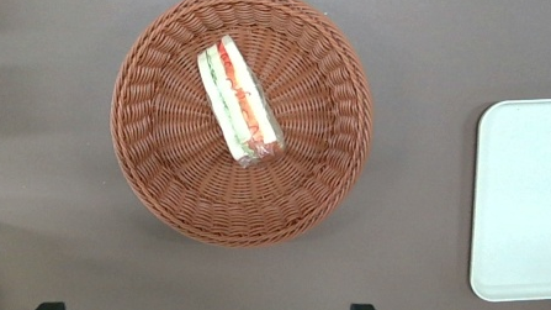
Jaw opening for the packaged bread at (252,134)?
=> About 0.054 m
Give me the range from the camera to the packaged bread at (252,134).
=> About 0.468 m
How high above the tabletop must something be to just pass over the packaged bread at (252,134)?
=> About 0.131 m
